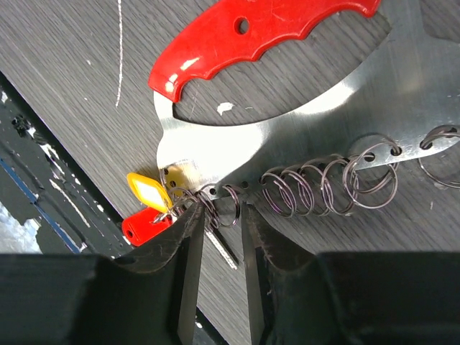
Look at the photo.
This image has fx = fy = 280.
### If a vertical line through the gripper splits the frame and I delete the piece holding the yellow tag seen at (149,190), is it the left or right piece that gets deleted?
left

### What sign is the red tag seen at (139,229)'s horizontal offset from centre if leftward counts as positive, negative or positive?
positive

### If the red tag seen at (139,229) is the target, which direction of camera turn would correct the aim, left or right?
left

### Suppose the image is cut in two down the middle and only the right piece is saved. Is the yellow tag seen at (149,190) in the saved piece?
no

